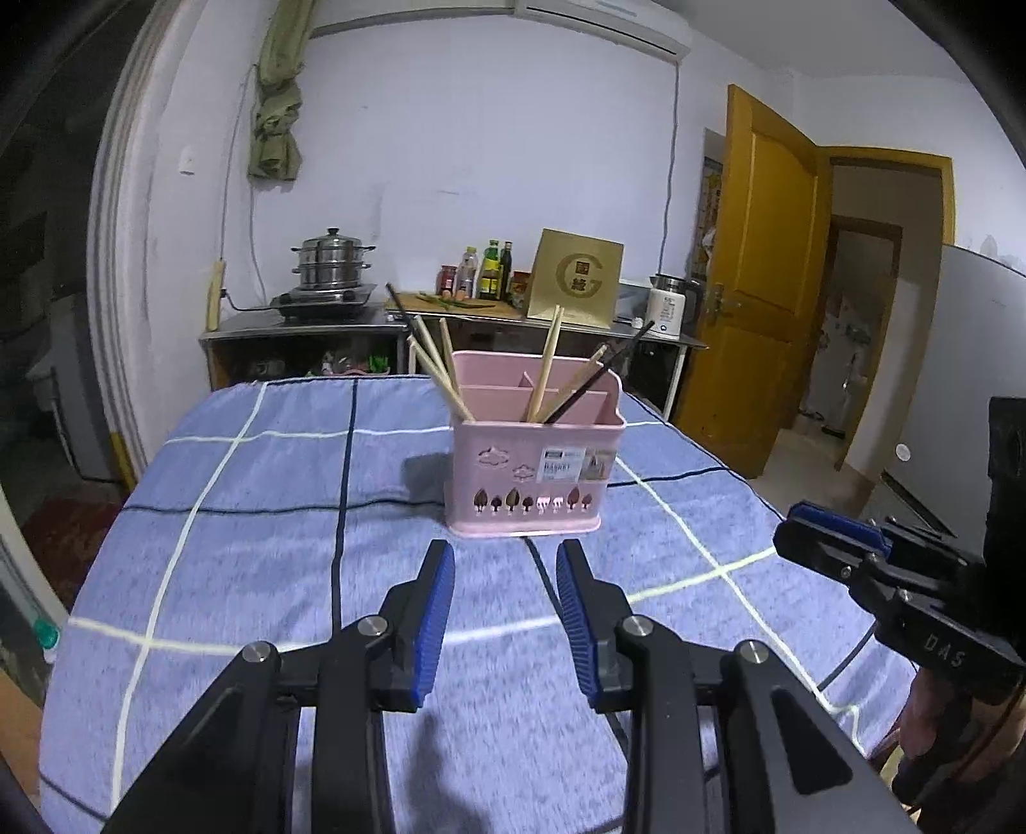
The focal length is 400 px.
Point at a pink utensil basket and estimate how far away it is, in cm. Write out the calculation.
Location: (521, 479)
Opposite edges: (453, 442), (616, 453)
Span in the image = sqrt((616 - 453)^2 + (453 - 442)^2) = 163 px
Actual span ≈ 13.9 cm
Depth = focal length * actual span / span in the image = 400 * 13.9 / 163 = 34.1 cm
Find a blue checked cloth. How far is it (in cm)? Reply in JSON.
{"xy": [215, 557], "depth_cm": 25.9}
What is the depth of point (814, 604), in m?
0.280
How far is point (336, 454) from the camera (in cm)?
42.7
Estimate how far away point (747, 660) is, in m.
0.061
